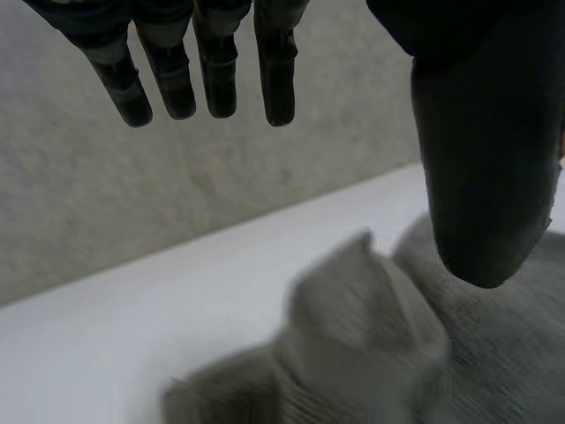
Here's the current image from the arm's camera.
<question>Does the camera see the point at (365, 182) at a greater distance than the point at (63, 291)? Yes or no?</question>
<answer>yes</answer>
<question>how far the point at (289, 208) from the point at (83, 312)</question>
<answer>436 millimeters</answer>
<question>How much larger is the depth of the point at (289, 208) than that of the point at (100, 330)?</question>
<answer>360 millimeters</answer>
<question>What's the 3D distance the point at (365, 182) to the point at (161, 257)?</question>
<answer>498 millimeters</answer>
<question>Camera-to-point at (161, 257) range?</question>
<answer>628 millimeters</answer>
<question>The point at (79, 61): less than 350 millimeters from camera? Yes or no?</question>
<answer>no</answer>
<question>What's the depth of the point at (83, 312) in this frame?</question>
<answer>463 millimeters</answer>
